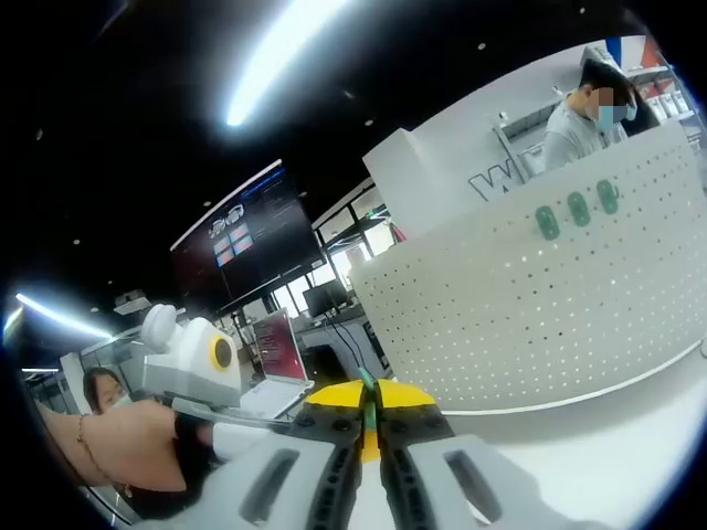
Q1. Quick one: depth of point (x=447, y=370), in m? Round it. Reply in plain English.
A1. The camera is separated from point (x=447, y=370) by 0.39 m.

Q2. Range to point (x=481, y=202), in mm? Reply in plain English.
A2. From the lens, point (x=481, y=202) is about 2446 mm away.

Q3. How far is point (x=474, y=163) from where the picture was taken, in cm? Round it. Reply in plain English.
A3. The depth of point (x=474, y=163) is 235 cm.

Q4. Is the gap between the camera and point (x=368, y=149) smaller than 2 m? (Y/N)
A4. N.

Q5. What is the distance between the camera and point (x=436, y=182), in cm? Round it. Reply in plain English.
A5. From the viewpoint of this photo, point (x=436, y=182) is 258 cm away.

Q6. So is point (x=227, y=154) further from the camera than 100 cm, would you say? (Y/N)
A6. Y.

